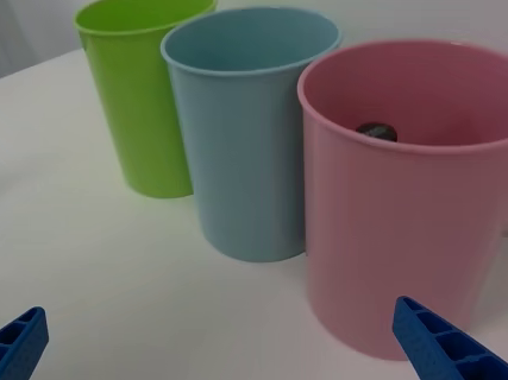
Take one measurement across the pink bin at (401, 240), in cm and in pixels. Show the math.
True span ~ 26.8 cm
Edges: (402, 40), (402, 360)
Span in the image = 360 - 40 = 320 px
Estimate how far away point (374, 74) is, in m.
0.395
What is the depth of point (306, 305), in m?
0.453
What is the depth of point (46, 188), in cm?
65.1
